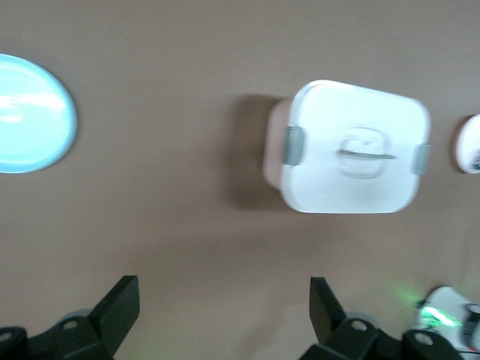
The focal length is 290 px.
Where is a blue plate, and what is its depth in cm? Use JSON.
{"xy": [37, 108], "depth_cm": 47.8}
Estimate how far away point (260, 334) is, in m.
0.743
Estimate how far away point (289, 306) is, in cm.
75.9
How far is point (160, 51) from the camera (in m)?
0.535
